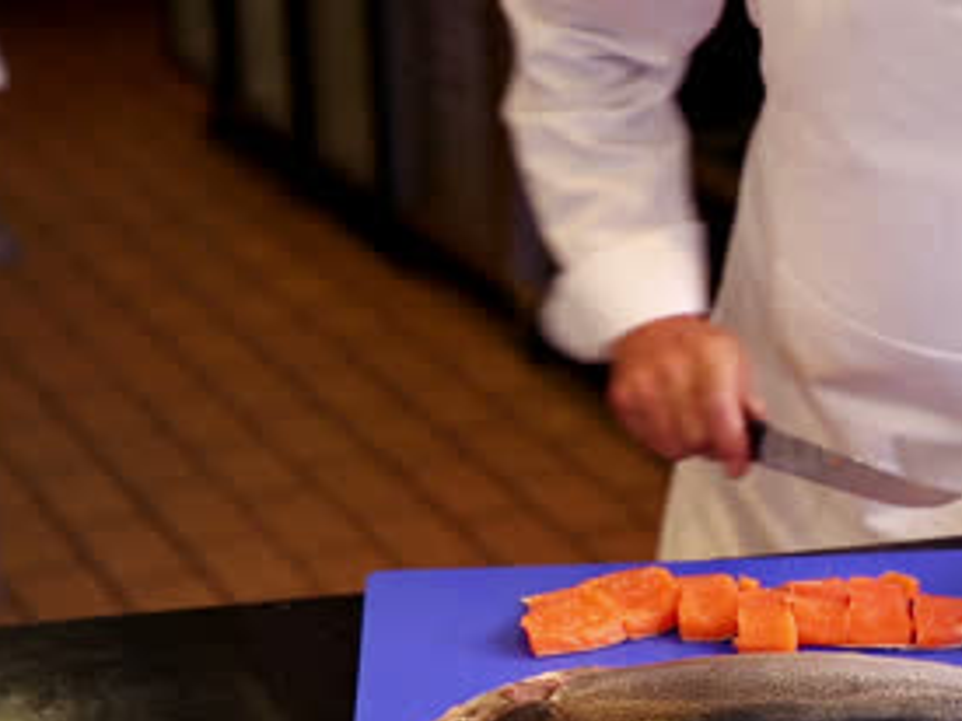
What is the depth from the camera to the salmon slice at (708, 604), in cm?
142.4
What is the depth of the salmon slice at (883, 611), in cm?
142.4
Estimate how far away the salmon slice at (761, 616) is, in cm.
139.7
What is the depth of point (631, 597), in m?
1.442
